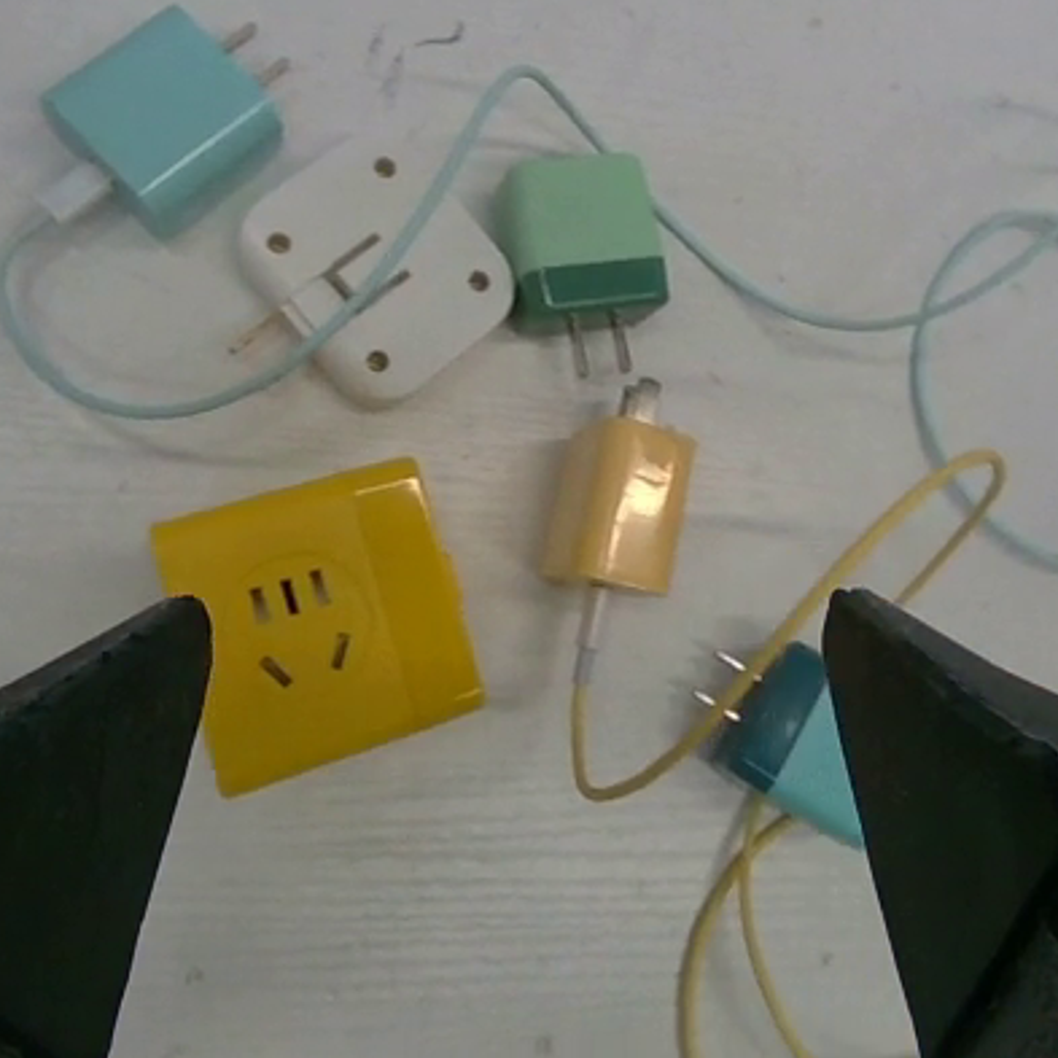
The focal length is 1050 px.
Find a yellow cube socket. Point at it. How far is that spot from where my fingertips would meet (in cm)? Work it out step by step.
Where the fingertips would meet: pixel (519, 607), depth ≈ 14.8 cm
Yellow cube socket: pixel (324, 580), depth ≈ 22.1 cm
Forward = object depth - fingertip depth = 22.1 - 14.8 = 7.3 cm
Right of the fingertips ≈ -4.5 cm
Down from the fingertips ≈ 0.6 cm
Straight-line distance = √(forward² + right² + down²) = √(7.3² + (-4.5)² + 0.6²) = 8.6 cm
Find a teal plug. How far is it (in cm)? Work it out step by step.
Position in the image: (168, 122)
Opposite edges: (45, 209), (244, 70)
Apparent span = √((244 - 45)² + (209 - 70)²) = 243 px
Real span ≈ 6.0 cm
Depth = focal length × real span / apparent span = 1050 × 6.0 / 243 = 25.9 cm
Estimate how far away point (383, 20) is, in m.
0.30
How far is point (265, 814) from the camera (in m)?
0.27
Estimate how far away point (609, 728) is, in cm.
29.5
